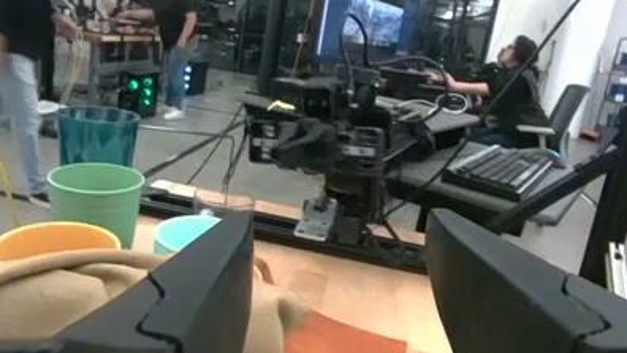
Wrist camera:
What distance separates pixel [117, 255] from pixel [586, 38] in cm? Round it. Digits only.
463

What distance separates pixel [361, 16] from pixel [198, 271] in cm? Round it. Digits only.
126

What distance separates pixel [181, 287] from pixel [333, 230] in cm? Round it. Digits only.
75

Could you figure out which of pixel [586, 38] and pixel [333, 230] is farther away?
pixel [586, 38]

